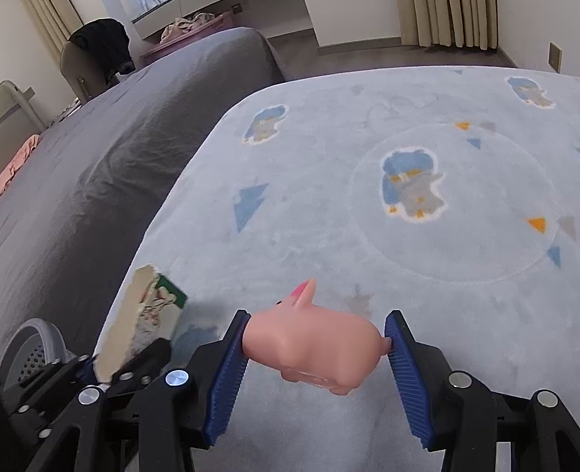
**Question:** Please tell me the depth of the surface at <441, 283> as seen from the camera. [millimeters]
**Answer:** 178 millimeters, roughly.

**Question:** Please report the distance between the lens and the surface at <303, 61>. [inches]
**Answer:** It's roughly 66.9 inches from the lens.

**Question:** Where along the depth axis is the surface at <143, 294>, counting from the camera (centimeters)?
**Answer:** 18.5 centimeters, roughly.

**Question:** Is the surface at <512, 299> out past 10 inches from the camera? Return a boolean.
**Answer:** False

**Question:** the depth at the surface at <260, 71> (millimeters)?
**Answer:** The depth is 892 millimeters.

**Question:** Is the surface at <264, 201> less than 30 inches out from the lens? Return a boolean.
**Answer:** True

